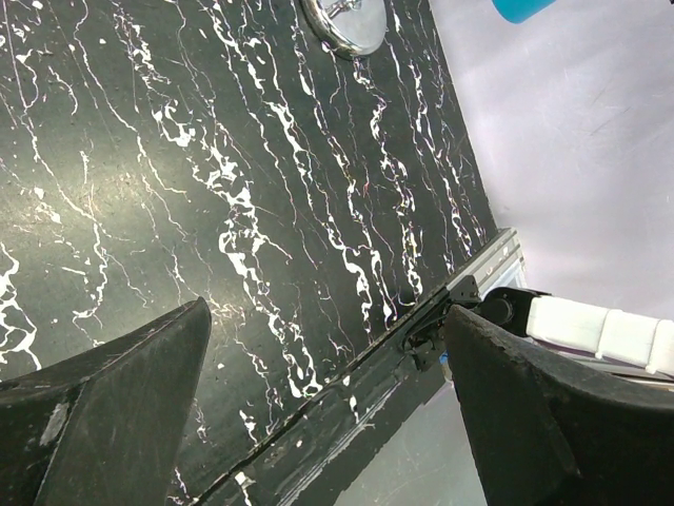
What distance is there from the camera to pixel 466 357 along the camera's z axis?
12.4 centimetres

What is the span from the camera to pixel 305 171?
498 mm

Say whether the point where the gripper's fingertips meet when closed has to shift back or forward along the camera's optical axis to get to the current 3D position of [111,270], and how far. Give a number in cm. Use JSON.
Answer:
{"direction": "forward", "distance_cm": 20.2}

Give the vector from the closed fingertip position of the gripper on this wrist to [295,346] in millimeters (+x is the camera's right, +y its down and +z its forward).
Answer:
(-37, 84, 321)

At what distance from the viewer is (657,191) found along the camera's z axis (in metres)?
0.634

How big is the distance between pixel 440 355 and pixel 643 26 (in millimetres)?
546

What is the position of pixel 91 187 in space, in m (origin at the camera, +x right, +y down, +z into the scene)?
(-0.201, -0.058, 0.345)

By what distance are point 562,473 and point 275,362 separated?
400mm

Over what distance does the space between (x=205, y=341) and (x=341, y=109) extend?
0.461m

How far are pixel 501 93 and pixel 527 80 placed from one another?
0.045m

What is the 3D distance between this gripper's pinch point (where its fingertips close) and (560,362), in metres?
0.079

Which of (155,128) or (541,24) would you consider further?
(541,24)

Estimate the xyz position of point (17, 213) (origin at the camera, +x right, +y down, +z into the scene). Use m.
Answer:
(-0.238, -0.032, 0.311)

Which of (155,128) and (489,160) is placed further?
(489,160)

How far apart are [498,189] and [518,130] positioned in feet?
0.379

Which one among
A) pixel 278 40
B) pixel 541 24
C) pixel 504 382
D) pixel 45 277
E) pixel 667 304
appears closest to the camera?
pixel 504 382

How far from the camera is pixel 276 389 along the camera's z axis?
0.451 m

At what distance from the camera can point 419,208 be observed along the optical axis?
64.1 cm

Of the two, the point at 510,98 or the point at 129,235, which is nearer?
the point at 129,235

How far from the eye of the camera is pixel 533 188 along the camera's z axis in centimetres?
75.8

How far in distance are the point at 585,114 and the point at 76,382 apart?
0.776 meters

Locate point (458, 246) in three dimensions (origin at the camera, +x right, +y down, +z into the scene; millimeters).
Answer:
(220, -17, 705)

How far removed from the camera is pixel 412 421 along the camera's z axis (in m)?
0.594

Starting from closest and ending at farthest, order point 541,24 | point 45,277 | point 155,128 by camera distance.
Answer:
1. point 45,277
2. point 155,128
3. point 541,24

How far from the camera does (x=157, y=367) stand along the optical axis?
0.343 feet

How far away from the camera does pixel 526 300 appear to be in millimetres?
545

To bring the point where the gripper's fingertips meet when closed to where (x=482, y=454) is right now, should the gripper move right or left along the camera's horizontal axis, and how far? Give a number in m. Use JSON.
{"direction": "right", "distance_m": 0.043}
